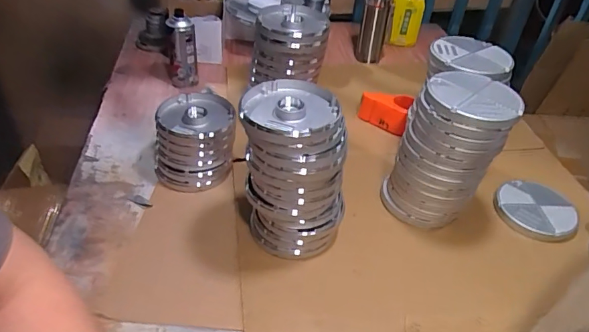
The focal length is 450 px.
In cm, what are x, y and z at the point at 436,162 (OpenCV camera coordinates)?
(21.2, -0.4, 66.5)

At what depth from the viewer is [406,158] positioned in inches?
27.75

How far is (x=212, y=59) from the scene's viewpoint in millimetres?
1090

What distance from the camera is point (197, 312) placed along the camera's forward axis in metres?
0.60

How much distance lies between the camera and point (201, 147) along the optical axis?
29.48 inches

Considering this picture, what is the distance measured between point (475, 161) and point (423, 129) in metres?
0.09

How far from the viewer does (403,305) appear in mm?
630

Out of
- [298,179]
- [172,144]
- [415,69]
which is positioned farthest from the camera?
[415,69]

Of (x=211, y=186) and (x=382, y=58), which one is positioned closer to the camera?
(x=211, y=186)

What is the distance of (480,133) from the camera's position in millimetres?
613

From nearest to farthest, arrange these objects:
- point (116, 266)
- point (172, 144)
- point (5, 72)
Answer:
point (116, 266)
point (172, 144)
point (5, 72)

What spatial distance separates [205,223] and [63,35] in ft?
3.04

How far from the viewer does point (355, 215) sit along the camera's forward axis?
77.6 cm

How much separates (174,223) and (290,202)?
0.738ft

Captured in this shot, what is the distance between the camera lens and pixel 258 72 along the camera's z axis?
82.8 centimetres

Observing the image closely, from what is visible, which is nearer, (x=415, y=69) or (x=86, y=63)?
(x=415, y=69)

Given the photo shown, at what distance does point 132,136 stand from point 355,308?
0.55m

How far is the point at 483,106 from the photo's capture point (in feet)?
2.03

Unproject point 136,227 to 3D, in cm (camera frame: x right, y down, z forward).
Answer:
(-25.2, 9.8, 71.1)

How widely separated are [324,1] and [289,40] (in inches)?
15.93

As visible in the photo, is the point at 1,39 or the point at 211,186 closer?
the point at 211,186

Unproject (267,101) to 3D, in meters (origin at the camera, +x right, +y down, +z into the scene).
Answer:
(-0.039, -0.093, 0.642)

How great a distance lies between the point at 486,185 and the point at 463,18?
32.12 inches
